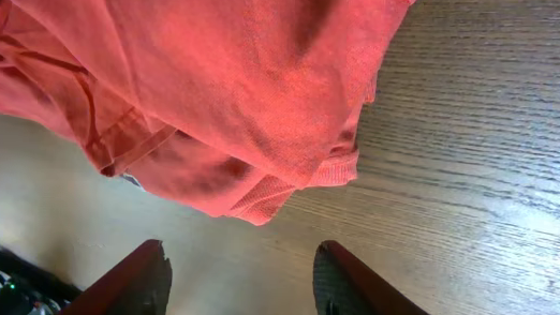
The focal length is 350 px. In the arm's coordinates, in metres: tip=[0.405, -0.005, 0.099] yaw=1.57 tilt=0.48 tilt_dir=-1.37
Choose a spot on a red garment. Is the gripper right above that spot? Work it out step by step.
Red garment: pixel (199, 75)
Spot straight below the gripper: (315, 177)
Gap right in the picture ~ -0.047 m
Gap up in the picture ~ 0.042 m
Picture right, in the arm's axes = (cos(yaw), sin(yaw)) = (cos(1.57), sin(1.57)) = (0.001, 1.000)
Picture up, in the arm's axes = (-sin(yaw), cos(yaw)) = (-1.000, 0.001)
Move = gap right * picture right + gap up * picture up = -0.047 * (0.001, 1.000) + 0.042 * (-1.000, 0.001) = (-0.042, -0.047) m
New position = tip + move = (0.405, -0.005) + (-0.042, -0.047) = (0.363, -0.052) m
Distance to move = sqrt((-0.042)**2 + (-0.047)**2) = 0.063 m
Lined up (within 0.02 m)? 0.063 >= 0.02, so no
